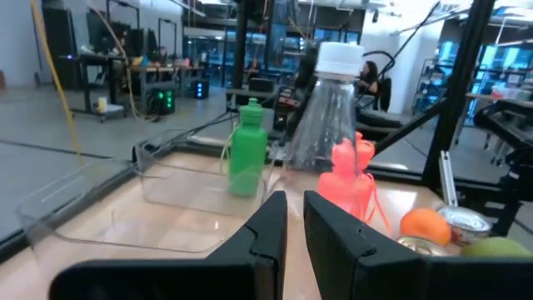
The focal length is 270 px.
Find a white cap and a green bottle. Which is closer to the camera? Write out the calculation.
White cap: pixel (339, 55), depth ≈ 18.3 cm
Green bottle: pixel (248, 141), depth ≈ 52.4 cm
Comparison: 18.3 < 52.4
Closer to the camera: white cap
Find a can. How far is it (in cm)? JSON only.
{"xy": [420, 245], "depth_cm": 39.4}
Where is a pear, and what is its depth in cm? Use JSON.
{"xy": [496, 246], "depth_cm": 36.5}
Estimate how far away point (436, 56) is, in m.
4.746
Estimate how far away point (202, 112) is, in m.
5.075
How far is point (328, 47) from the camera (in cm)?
18.5
